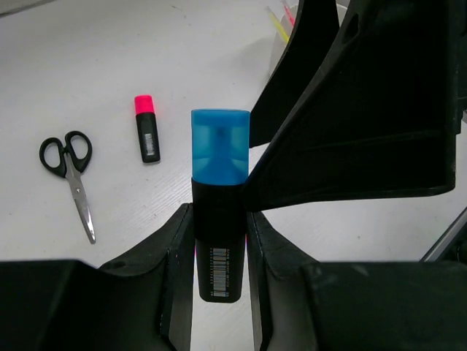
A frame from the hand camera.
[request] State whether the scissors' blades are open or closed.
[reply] Closed
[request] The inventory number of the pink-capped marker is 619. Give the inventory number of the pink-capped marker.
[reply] 619
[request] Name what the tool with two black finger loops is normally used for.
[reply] Cutting paper and similar materials
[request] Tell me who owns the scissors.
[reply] The photo can't show who owns the scissors.
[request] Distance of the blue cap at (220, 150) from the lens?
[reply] about 12 cm
